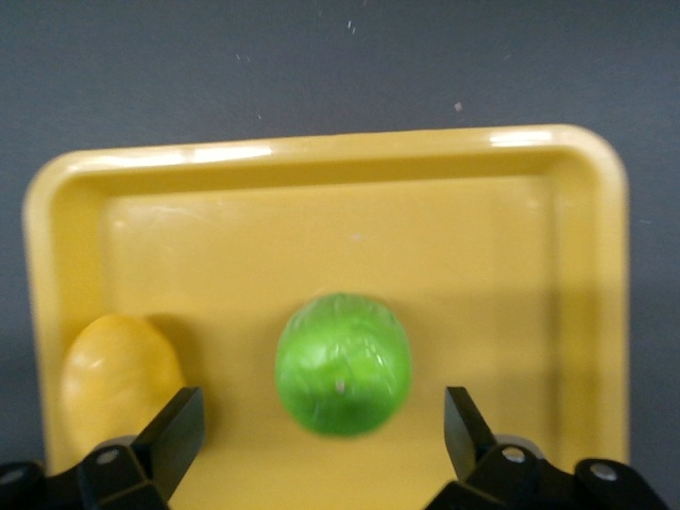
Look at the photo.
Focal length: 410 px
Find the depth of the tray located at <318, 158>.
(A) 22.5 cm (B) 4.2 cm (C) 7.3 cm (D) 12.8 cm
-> (A)
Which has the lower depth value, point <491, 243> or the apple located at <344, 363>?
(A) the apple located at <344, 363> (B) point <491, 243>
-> (A)
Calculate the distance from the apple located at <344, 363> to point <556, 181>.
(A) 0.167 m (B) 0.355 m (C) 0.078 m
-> (A)
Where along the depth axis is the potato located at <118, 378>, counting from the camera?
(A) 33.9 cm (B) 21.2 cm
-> (B)
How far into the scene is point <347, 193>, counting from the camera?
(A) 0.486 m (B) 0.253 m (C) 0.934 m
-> (B)
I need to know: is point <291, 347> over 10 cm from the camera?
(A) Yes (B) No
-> (A)
